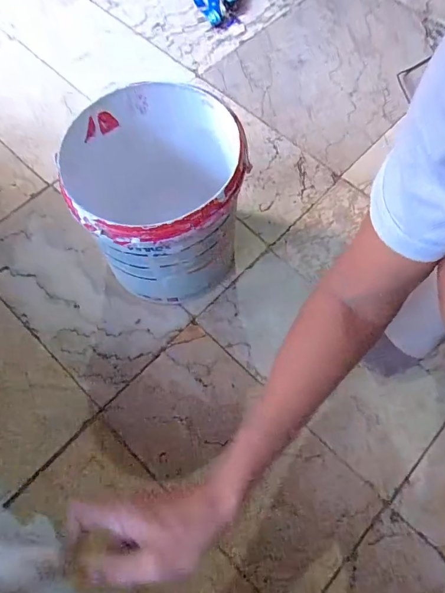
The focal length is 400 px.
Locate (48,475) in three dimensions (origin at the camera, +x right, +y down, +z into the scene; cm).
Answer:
(-19.6, 20.2, 45.4)

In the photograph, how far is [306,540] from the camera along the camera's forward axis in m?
0.434

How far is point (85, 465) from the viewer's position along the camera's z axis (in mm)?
456

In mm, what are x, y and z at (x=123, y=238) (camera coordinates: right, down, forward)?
(-88, -52, 359)

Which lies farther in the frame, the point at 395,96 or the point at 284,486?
the point at 395,96

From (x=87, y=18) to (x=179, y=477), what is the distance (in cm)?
80.5

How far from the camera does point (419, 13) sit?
29.84 inches

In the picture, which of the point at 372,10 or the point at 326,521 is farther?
the point at 372,10

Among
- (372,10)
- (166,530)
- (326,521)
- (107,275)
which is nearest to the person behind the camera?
(166,530)

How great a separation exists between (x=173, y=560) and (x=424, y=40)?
34.46 inches

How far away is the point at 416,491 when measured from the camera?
0.448m

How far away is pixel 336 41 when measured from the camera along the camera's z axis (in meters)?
0.720

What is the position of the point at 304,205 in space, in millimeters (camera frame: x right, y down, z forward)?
(119, -133, 588)

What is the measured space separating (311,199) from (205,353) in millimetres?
277

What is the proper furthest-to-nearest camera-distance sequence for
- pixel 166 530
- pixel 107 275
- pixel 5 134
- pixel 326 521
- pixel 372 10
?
pixel 372 10, pixel 5 134, pixel 107 275, pixel 326 521, pixel 166 530

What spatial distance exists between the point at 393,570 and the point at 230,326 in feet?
1.032

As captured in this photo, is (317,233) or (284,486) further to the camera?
(317,233)

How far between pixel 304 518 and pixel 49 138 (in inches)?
24.49

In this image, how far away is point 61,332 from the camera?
1.681 ft

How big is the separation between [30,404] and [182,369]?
18.5 centimetres

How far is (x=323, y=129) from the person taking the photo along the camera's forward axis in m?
0.641

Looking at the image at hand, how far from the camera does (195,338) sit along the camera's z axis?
510 millimetres

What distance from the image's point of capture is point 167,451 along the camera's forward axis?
0.458m
